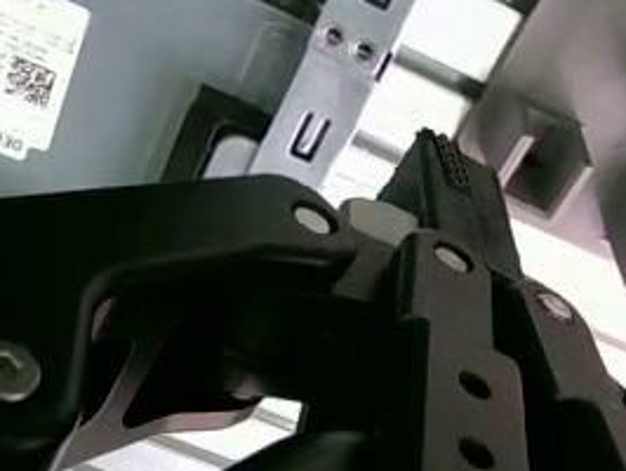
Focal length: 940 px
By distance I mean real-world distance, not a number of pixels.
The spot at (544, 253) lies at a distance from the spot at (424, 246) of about 30 centimeters.
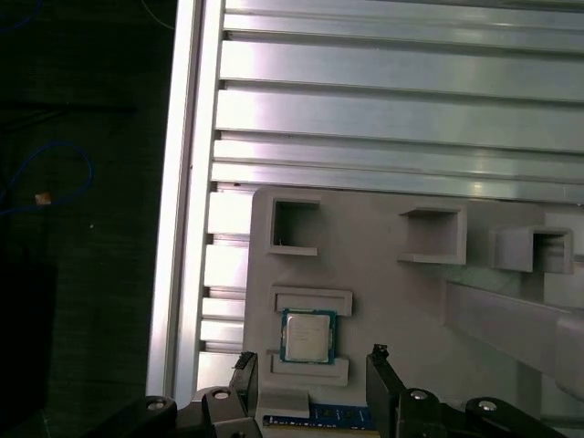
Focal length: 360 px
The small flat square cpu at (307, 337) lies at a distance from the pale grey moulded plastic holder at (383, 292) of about 6 centimeters.
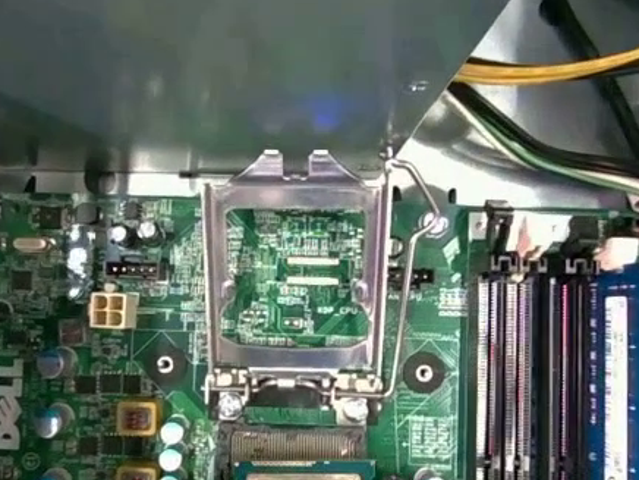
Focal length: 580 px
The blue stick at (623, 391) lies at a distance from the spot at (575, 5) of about 12 centimeters.
